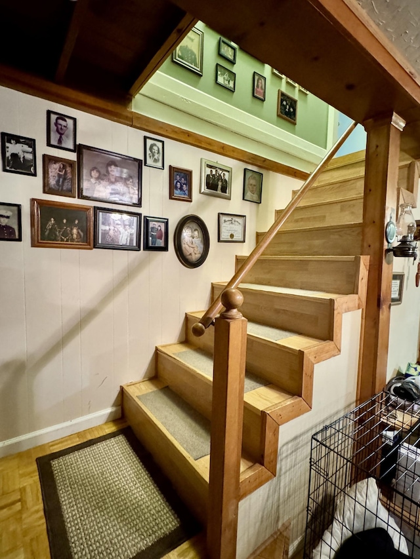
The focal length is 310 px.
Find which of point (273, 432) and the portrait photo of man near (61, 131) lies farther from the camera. The portrait photo of man near (61, 131).
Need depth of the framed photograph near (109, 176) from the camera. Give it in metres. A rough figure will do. 2.29 m.
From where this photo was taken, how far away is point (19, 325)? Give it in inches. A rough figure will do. 81 in.
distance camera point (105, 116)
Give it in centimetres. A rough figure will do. 225 cm.
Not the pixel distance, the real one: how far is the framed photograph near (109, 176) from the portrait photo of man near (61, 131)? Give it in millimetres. 405 mm.
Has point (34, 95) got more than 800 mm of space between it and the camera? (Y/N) Y.
